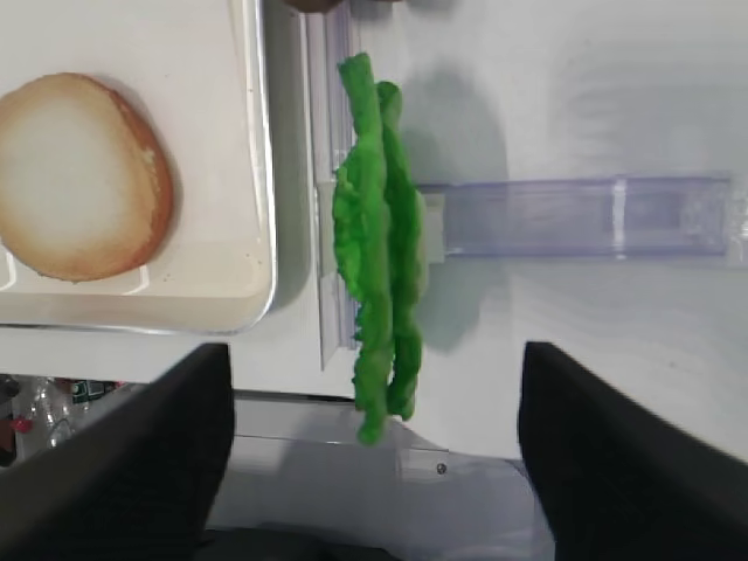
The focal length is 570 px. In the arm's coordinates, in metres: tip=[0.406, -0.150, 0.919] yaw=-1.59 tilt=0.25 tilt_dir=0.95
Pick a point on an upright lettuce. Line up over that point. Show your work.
Upright lettuce: pixel (381, 240)
Spot straight below the gripper: (394, 340)
Error right in the picture ~ -0.003 m
Error up in the picture ~ 0.027 m
Picture right, in the arm's axes = (cos(yaw), sin(yaw)) = (cos(-1.59), sin(-1.59)) = (-0.019, -1.000)
Picture up, in the arm's axes = (-sin(yaw), cos(yaw)) = (1.000, -0.019)
Move = error right * picture right + error up * picture up = -0.003 * (-0.019, -1.000) + 0.027 * (1.000, -0.019) = (0.027, 0.002) m
Target = tip + move = (0.406, -0.150) + (0.027, 0.002) = (0.433, -0.148) m
Distance to move = sqrt(0.027**2 + 0.002**2) = 0.027 m
Lined up already (within 0.02 m)? 0.027 >= 0.02, so no
